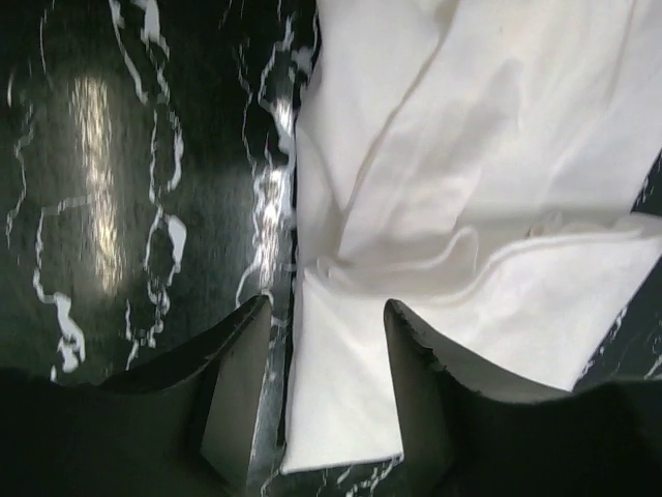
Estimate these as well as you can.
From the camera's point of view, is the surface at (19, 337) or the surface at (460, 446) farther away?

The surface at (19, 337) lies farther out.

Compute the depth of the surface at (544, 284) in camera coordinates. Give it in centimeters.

28.1 centimeters or so.

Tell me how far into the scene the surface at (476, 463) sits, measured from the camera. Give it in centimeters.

Estimated at 6.1 centimeters.

